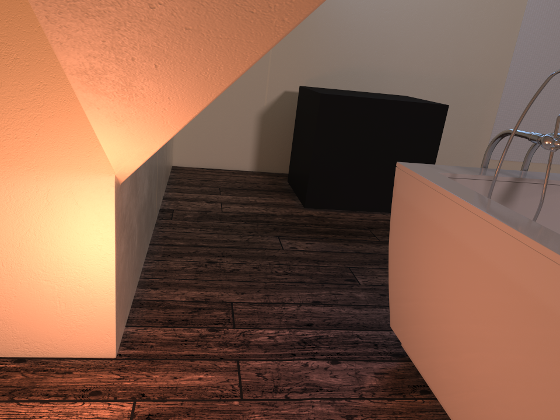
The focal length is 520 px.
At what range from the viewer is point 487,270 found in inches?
46.6

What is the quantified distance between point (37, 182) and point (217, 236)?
1.48m

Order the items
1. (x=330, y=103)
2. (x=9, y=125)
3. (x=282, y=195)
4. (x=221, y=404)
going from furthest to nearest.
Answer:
(x=282, y=195) > (x=330, y=103) > (x=221, y=404) > (x=9, y=125)

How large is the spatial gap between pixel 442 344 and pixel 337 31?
3.43m

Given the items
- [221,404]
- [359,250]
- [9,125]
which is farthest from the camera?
[359,250]

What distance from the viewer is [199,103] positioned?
0.96 m

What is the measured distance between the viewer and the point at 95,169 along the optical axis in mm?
1413

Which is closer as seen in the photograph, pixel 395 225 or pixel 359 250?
pixel 395 225

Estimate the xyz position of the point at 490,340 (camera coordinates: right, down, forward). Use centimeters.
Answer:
(48, 30, 116)

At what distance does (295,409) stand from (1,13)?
4.25ft

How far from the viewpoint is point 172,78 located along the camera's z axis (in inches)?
34.2

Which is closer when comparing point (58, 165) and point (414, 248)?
point (58, 165)

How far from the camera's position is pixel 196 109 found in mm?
987

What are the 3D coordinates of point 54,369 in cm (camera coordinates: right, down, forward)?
(-69, 48, 155)

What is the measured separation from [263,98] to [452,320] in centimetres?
334

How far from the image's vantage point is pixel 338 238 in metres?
2.99

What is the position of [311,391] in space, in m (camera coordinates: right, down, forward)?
(0.10, 0.56, 1.57)

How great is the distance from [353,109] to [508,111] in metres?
2.07

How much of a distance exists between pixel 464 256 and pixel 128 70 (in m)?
0.90

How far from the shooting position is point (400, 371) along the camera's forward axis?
172 centimetres

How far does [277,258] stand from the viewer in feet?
8.53

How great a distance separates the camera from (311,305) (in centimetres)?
213

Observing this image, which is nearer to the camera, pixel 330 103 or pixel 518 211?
pixel 518 211
